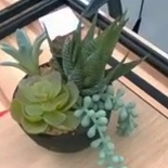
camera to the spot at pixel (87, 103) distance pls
It's 332 millimetres away.

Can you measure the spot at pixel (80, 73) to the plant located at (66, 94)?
Best guess: 24 millimetres.

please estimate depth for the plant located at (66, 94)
About 329 millimetres from the camera.

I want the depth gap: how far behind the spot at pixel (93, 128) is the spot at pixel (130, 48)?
Looks like 356 millimetres.

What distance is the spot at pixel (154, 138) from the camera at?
372 millimetres from the camera.

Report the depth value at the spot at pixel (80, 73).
I'd say 329 millimetres.

